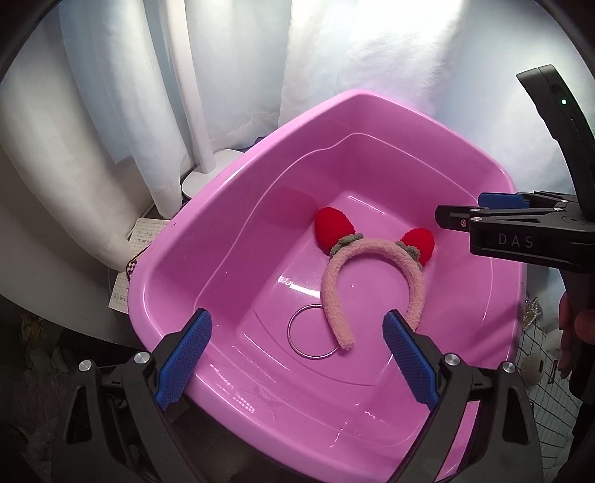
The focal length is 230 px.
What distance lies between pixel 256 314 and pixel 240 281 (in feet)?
0.241

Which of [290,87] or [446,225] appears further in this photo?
[290,87]

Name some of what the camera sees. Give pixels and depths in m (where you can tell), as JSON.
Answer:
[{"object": "fuzzy strawberry headband", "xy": [331, 290], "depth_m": 0.280}, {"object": "silver bangle", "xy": [294, 342]}, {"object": "pink basin", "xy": [179, 256], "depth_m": 0.136}]

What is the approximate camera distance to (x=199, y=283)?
16.9cm

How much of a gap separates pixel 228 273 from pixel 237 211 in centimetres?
6.1

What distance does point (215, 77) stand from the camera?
25.1 centimetres

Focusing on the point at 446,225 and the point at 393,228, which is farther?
the point at 393,228

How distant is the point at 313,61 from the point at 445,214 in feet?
0.952

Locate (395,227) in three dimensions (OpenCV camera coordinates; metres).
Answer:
(0.164, -0.036, 0.356)

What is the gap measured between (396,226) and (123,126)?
0.430 m

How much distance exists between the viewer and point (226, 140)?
1.238 ft

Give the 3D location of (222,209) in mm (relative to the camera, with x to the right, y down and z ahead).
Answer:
(-54, -28, 157)

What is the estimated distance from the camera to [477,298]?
171 millimetres

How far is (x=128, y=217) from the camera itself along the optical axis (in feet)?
1.065

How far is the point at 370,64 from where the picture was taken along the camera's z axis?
20.5 cm

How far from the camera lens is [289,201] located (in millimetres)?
245

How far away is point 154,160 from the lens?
25.1 cm

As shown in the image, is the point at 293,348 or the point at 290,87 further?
the point at 290,87
